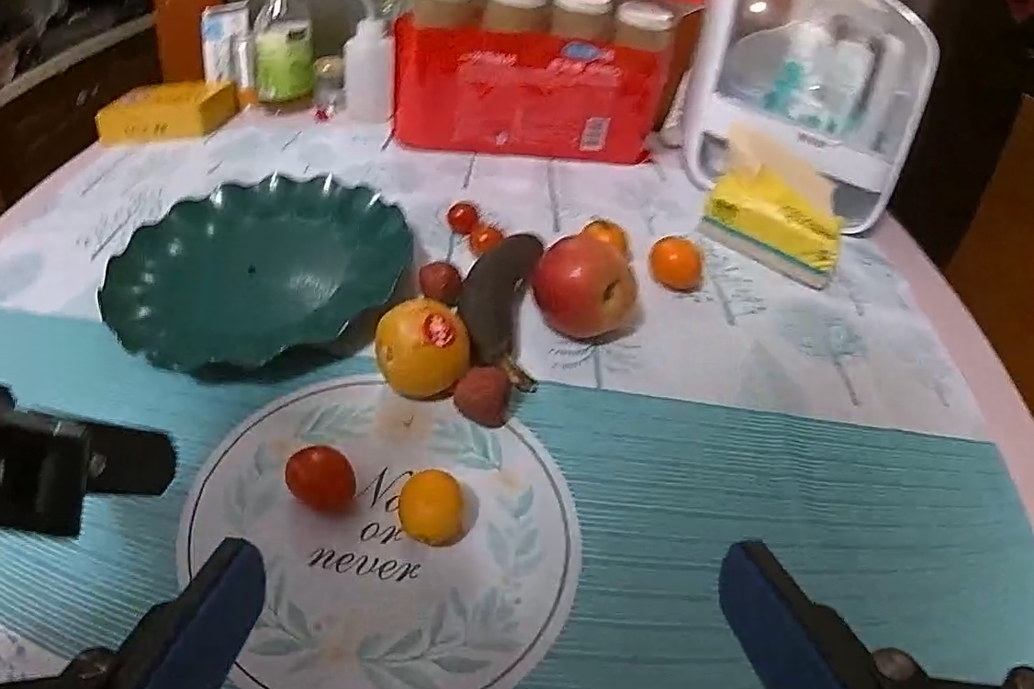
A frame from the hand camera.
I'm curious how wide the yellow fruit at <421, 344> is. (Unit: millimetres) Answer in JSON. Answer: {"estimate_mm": 53}
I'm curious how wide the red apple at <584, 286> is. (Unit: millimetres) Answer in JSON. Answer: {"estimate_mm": 63}
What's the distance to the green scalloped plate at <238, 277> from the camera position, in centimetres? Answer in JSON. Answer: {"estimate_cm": 38.1}
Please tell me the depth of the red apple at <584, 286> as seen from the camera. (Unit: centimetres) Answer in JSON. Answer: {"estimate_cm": 33.7}
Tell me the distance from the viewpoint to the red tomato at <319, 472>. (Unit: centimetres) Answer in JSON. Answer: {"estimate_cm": 25.6}
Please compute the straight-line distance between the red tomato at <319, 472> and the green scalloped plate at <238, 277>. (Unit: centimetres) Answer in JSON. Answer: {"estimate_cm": 20.3}
